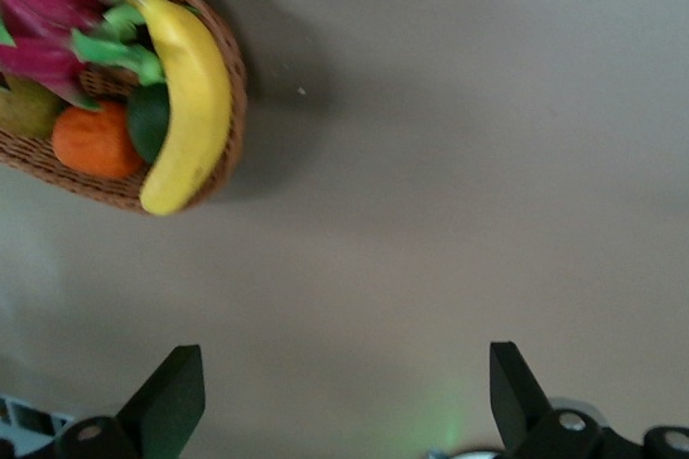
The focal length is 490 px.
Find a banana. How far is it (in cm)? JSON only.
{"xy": [201, 93], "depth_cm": 33.1}
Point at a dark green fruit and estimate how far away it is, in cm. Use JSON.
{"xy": [24, 109], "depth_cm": 42.3}
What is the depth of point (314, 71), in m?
0.421
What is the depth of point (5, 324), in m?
0.706
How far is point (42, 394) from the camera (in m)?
0.776
